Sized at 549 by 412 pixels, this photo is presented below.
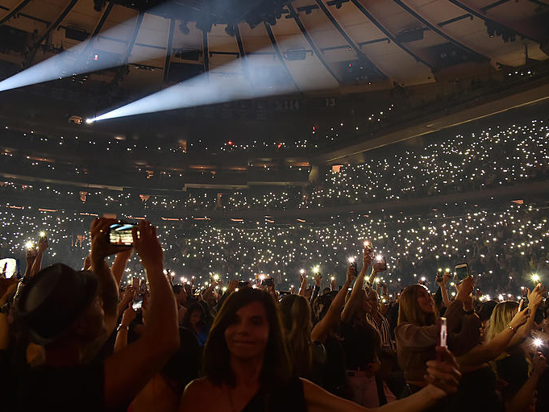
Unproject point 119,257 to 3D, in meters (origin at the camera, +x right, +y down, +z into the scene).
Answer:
(-1.02, 0.34, 2.67)

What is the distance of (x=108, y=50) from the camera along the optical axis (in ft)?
78.3

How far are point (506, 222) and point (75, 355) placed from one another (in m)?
22.1

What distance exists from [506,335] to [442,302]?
4.15 metres

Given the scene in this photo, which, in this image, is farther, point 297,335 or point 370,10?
point 370,10

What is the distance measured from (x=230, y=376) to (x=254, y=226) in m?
29.8

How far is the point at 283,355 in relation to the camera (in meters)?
2.14

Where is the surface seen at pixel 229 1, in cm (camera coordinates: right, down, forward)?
(-122, -541, 1113)

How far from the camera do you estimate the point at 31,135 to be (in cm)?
2782

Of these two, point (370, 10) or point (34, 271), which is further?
point (370, 10)

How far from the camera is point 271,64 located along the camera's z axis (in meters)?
26.4

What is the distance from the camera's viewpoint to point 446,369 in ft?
5.59

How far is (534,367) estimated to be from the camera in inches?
128

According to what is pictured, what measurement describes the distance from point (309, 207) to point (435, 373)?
89.2 feet

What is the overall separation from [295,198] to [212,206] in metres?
6.30

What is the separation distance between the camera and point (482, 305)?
26.9ft

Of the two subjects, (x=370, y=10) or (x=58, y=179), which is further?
(x=58, y=179)

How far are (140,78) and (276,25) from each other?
10.7 metres

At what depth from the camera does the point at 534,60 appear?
2062cm

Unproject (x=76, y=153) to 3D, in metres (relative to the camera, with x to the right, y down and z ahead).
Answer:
(-14.21, -3.75, 29.07)

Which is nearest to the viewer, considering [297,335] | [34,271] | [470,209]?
[297,335]

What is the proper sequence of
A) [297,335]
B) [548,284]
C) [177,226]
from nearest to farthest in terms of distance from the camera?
[297,335]
[548,284]
[177,226]

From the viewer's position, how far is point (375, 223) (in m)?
26.5
